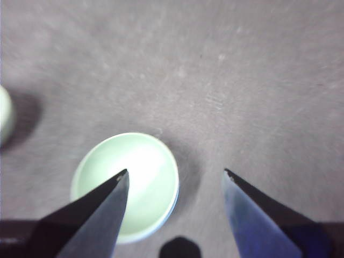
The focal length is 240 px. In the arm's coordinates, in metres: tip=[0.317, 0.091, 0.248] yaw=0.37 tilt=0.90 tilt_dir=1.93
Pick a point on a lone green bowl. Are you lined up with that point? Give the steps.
Lone green bowl: at (4, 115)
Spot straight below the gripper: (171, 231)
Offset right in the picture ≈ -0.259 m
Offset up in the picture ≈ 0.158 m
Picture right, in the arm's axes = (cos(yaw), sin(yaw)) = (cos(0.37), sin(0.37)) = (0.932, 0.362)
Picture up, in the arm's axes = (-sin(yaw), cos(yaw)) = (-0.362, 0.932)
Move = offset right × picture right + offset up × picture up = -0.259 × (0.932, 0.362) + 0.158 × (-0.362, 0.932) = (-0.299, 0.053) m
Target = tip + move = (0.317, 0.091) + (-0.299, 0.053) = (0.018, 0.144) m
Distance to move = √((-0.299)² + 0.053²) = 0.304 m
Lined up (within 0.02 m)? 0.304 ≥ 0.02, so no
